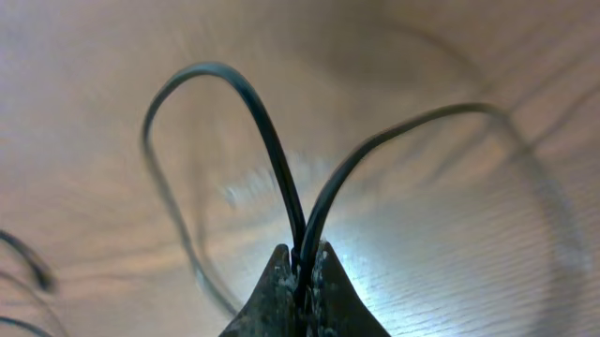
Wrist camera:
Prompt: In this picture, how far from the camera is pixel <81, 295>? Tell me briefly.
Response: It's about 29 cm away.

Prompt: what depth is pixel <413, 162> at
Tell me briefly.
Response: Roughly 21 cm.

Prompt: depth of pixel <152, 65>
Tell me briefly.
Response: Looks like 26 cm.

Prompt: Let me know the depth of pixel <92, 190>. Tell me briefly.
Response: 28 cm.

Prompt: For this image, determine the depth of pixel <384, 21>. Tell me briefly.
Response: I'd estimate 21 cm.

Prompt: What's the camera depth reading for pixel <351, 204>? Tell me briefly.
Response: Somewhere near 22 cm.

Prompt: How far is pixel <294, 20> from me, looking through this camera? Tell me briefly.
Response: Maybe 22 cm.

